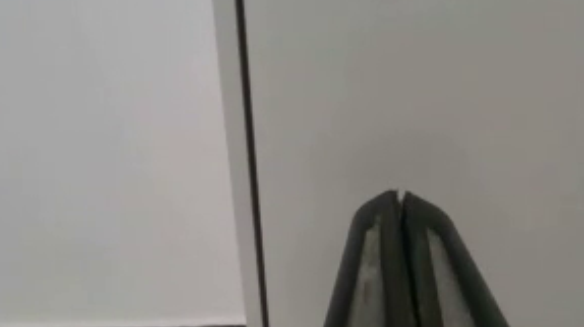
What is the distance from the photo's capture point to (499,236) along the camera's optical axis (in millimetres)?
363

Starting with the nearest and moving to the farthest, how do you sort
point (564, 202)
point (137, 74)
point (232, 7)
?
point (232, 7) → point (564, 202) → point (137, 74)

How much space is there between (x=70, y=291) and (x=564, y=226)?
592mm

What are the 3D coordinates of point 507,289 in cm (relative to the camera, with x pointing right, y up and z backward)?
(13.0, -7.5, -38.4)

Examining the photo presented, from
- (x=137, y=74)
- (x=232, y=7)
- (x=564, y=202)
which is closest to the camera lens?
(x=232, y=7)

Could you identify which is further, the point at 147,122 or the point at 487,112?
the point at 147,122

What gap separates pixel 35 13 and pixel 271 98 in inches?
14.95

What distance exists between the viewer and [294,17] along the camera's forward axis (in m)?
0.289

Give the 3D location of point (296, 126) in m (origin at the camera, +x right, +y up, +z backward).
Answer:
(0.002, 0.017, -0.317)

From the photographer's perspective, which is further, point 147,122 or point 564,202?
point 147,122

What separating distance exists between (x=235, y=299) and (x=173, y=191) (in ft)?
0.527

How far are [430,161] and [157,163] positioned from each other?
1.340ft

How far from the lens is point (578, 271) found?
38.2cm

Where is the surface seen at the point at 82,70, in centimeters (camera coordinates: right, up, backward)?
(-18.9, 8.3, -63.4)

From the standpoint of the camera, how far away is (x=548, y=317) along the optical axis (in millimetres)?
403

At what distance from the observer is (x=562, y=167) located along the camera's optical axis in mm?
340

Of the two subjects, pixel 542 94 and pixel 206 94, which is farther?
pixel 206 94

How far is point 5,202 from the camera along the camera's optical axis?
0.710 m

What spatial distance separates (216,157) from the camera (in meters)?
0.672

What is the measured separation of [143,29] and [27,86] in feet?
0.412

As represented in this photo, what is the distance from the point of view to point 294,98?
30.9 centimetres

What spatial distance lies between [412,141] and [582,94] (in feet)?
0.282

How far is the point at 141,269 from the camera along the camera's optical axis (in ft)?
2.489
